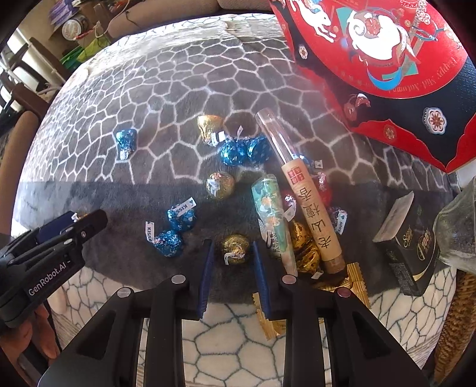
(1) Measured side to side, is the gold wrapped chocolate near (235, 249) larger than 0.03 m? Answer yes or no.
Solution: no
(2) Compute the norm of the vector from the tan labelled tube near (312, 208) to the green patterned tube near (270, 214). Answer in meters.
Solution: roughly 0.03 m
(3) Estimate depth: the tan labelled tube near (312, 208). Answer in meters.
Solution: roughly 0.11 m
(4) Can you tell how far the gold packet near (356, 282) is from the camera? Answer in meters.
Solution: roughly 0.09 m
